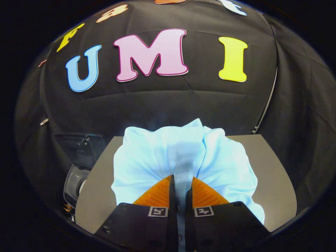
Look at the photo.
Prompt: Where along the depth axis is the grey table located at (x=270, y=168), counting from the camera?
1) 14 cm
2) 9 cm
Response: 1)

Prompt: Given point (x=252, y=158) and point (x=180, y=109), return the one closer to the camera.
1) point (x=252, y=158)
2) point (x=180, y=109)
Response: 1)

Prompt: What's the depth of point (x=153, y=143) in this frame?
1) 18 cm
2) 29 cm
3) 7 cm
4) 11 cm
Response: 1)

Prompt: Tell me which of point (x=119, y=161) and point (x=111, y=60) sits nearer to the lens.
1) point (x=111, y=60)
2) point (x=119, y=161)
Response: 2)

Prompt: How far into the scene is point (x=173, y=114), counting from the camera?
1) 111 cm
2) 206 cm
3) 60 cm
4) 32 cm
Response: 3)

